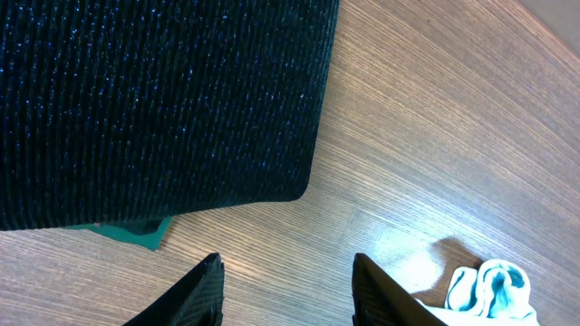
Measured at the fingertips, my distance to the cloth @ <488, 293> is 0.343 meters.
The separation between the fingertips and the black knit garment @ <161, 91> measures 0.074 meters.
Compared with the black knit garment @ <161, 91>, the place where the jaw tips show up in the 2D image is lower.
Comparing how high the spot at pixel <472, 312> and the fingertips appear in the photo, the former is lower.
